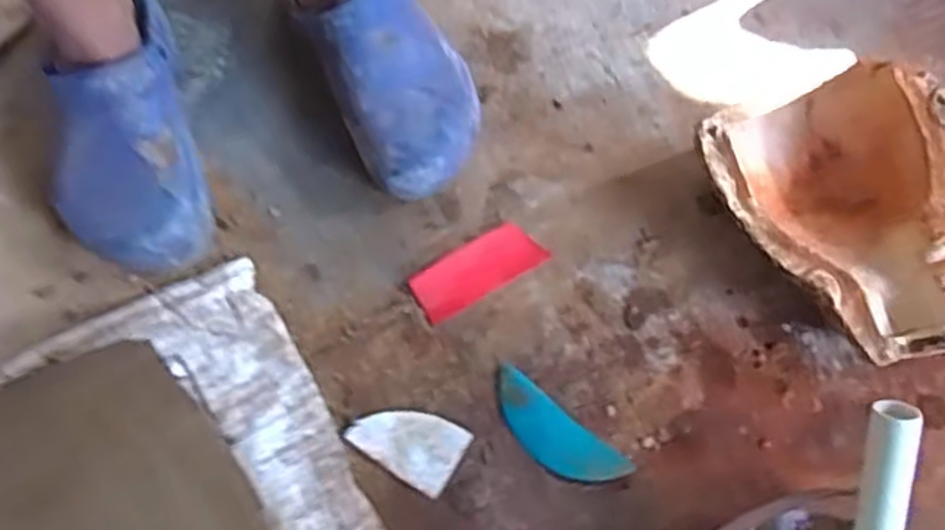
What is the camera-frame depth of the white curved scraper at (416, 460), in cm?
66.1
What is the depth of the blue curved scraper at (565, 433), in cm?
65.9
